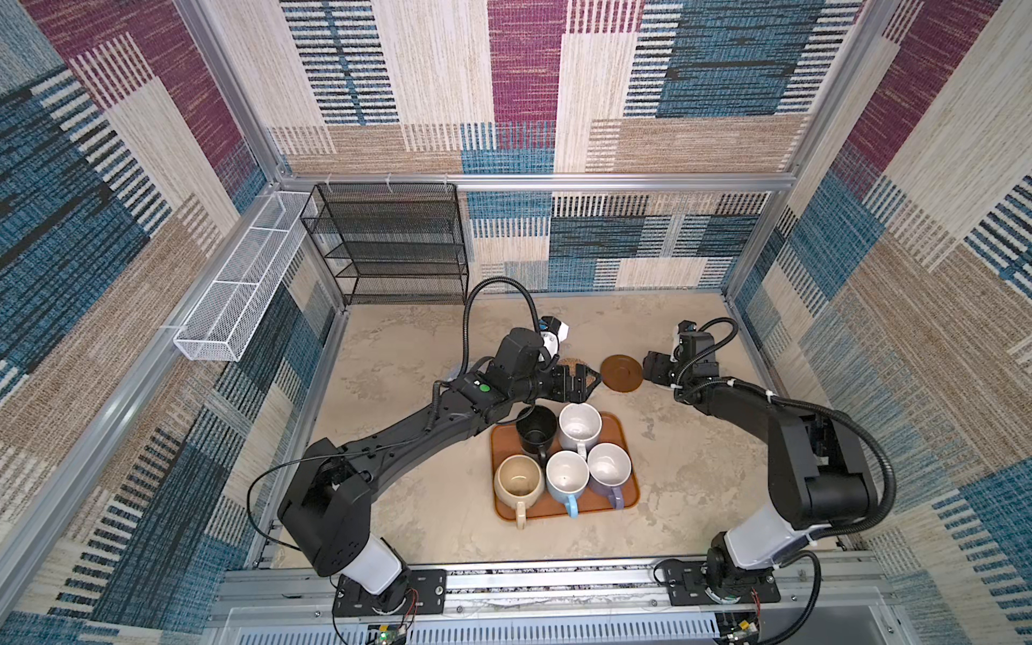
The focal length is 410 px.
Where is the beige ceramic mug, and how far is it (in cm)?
(520, 479), 86.6 cm
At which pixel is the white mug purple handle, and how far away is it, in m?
(609, 465), 0.866 m
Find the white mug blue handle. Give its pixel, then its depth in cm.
(567, 471), 83.3 cm
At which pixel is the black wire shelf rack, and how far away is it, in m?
(383, 244), 1.115 m
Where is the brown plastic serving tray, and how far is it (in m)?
(545, 467), 0.788 m
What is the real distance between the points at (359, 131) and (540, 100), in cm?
38.9
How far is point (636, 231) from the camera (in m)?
1.114
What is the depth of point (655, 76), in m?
0.800
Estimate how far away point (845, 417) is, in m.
0.497
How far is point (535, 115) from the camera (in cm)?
85.6
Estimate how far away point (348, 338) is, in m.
1.139
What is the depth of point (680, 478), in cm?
88.1
